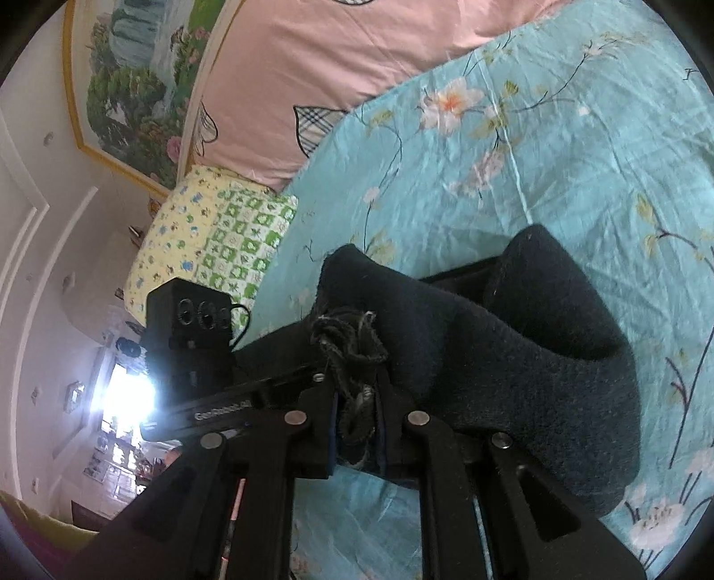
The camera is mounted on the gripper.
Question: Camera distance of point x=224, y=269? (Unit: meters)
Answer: 0.60 m.

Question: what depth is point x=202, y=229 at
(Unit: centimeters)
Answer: 65 cm.

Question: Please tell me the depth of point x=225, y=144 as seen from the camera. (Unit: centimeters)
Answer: 57 cm.

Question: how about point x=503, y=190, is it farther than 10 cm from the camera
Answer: Yep.

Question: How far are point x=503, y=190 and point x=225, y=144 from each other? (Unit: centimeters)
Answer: 67 cm.

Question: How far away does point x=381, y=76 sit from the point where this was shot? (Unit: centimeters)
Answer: 36 cm.

